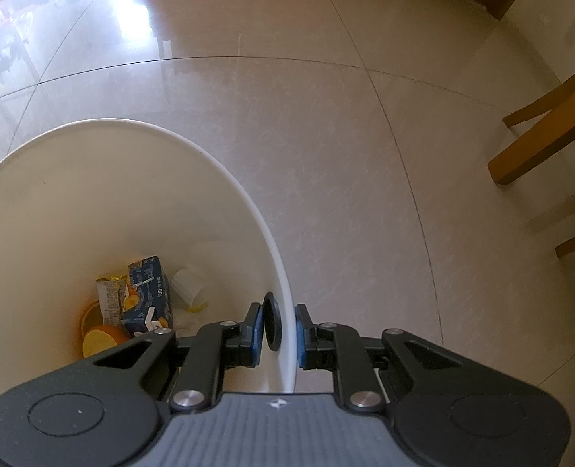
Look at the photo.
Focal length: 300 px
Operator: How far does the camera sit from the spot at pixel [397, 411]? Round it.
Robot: Close to 5cm.
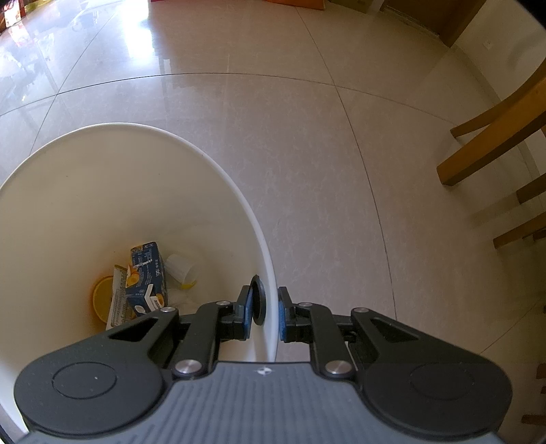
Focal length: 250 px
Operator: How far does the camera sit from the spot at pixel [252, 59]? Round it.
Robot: Close to 53cm.
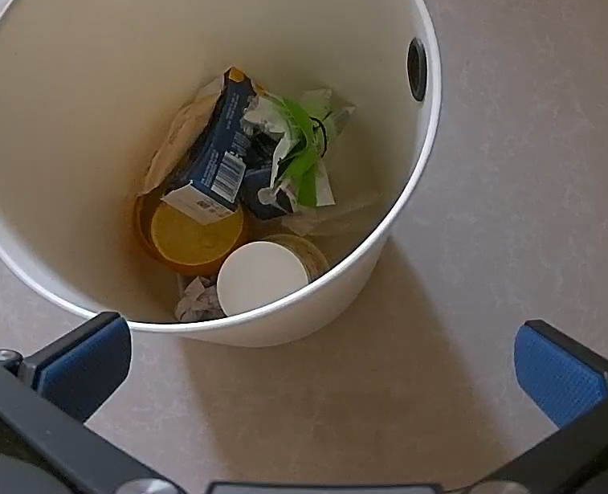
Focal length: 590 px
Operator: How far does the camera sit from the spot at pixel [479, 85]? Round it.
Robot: Close to 49cm.
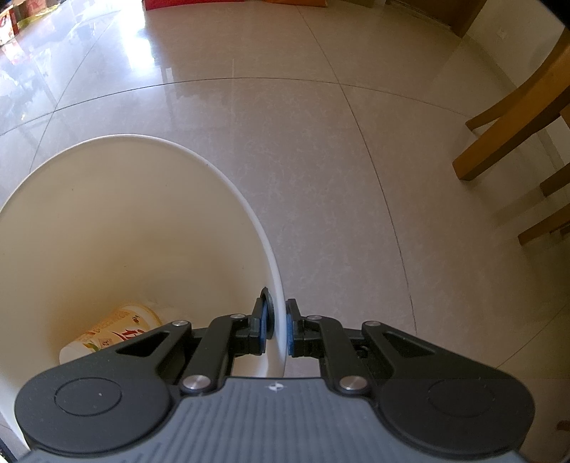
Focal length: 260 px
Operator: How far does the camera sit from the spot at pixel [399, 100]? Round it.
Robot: Close to 60cm.
